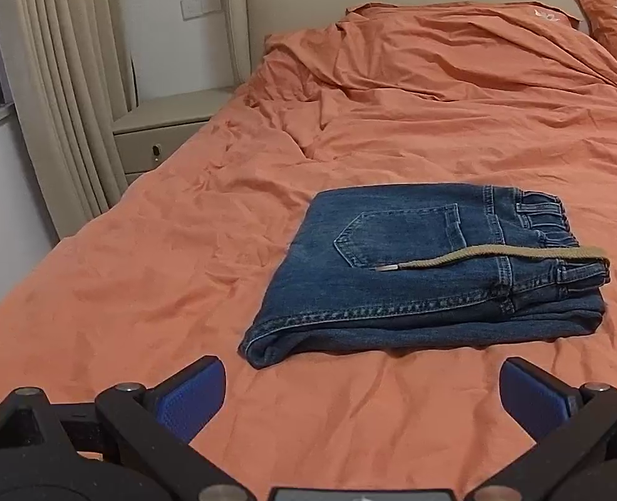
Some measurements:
Query: So is the spot at (368, 108) further from the camera than 70 cm, would you say? Return a boolean.
Result: True
Query: So is the spot at (235, 78) further from the camera than 200 cm, would you say? Return a boolean.
Result: False
Query: So is the spot at (440, 372) further from the camera than 77 cm, would you say? Return a boolean.
Result: False
Query: So is the spot at (430, 357) further from the camera than 49 cm, would you say? Return a boolean.
Result: False
Query: So is the spot at (422, 394) further from the camera than 70 cm, would you say? Return a boolean.
Result: False
Query: So is the spot at (547, 459) further from the camera than 4 cm, would you say? Return a boolean.
Result: True
Query: From the camera's point of view, is the spot at (444, 462) more than 16 cm away? Return a boolean.
Result: True
Query: Taking depth into account, what's the distance between the spot at (422, 394) and the spot at (368, 108)? A rough figure will do. Reply in plain English.
Result: They're about 72 cm apart.
